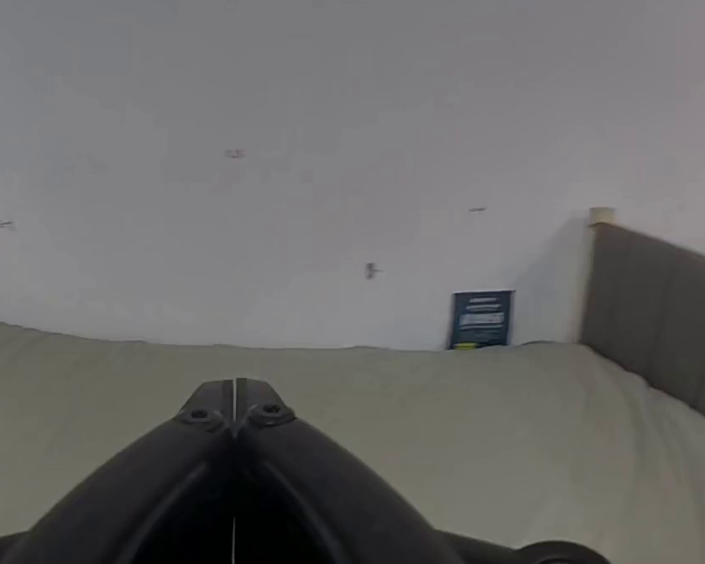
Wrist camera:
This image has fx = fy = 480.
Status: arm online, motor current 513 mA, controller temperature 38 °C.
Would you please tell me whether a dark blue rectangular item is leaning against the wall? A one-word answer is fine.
Yes
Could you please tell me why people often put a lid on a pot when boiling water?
A lid traps heat, so the water boils faster.
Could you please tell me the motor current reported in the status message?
513 mA
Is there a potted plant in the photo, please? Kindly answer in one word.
No
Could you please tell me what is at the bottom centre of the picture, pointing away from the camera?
It is a black two-fingered gripper.
Is the gap between the camera and the bed at <384, 420> smaller than 10 inches? Write 1 for yes and 0 for no.
0
